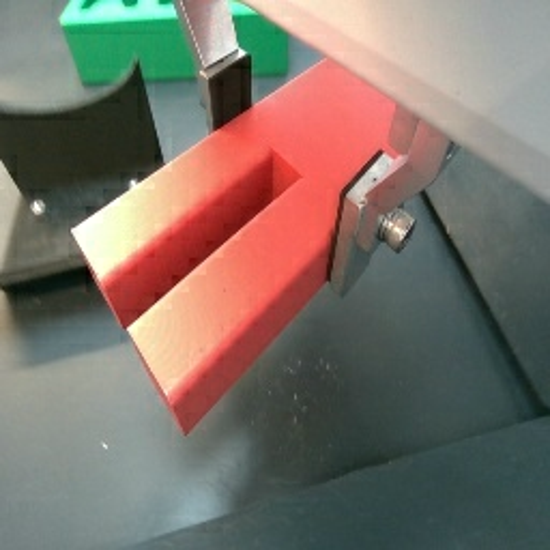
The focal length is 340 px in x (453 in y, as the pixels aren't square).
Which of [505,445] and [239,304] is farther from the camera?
[505,445]

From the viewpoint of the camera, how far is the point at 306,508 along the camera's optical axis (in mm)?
153

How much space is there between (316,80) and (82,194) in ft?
0.681

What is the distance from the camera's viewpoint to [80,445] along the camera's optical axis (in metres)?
0.189

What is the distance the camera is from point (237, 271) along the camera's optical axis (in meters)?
0.119

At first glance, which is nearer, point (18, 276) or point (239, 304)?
point (239, 304)

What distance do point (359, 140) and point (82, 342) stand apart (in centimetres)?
19.4

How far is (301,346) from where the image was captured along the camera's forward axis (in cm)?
21.3

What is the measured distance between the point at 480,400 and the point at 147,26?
1.221 feet

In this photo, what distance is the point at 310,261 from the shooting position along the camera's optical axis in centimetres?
12.4

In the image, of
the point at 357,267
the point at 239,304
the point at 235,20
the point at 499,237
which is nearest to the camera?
the point at 239,304

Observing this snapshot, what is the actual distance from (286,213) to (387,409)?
11.6cm

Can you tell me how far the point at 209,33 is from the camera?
141 millimetres

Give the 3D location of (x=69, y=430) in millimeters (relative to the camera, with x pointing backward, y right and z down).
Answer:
(-193, -116, 68)

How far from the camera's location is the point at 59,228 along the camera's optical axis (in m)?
0.258

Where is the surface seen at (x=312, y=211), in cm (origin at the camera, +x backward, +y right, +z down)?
(-13.2, 1.7, -1.9)

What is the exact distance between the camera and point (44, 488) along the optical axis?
7.04 inches

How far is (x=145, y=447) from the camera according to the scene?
18.7 cm

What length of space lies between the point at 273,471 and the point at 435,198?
0.191m

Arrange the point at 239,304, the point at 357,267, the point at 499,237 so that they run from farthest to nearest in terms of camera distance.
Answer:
the point at 499,237 → the point at 357,267 → the point at 239,304

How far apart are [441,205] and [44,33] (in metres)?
0.501

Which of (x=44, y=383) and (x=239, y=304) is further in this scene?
(x=44, y=383)

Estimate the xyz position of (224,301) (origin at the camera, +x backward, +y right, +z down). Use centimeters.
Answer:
(-11.3, -1.5, 0.7)
